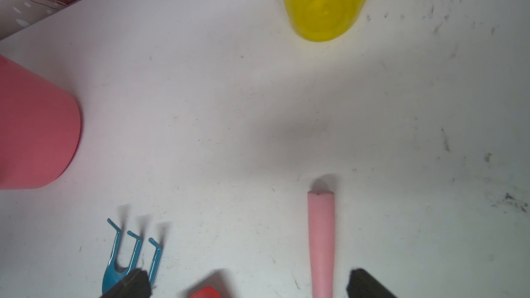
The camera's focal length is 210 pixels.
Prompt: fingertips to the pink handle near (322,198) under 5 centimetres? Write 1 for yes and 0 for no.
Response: 0

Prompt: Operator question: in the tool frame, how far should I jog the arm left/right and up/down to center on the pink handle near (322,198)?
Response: right: 6.8 centimetres; down: 2.8 centimetres

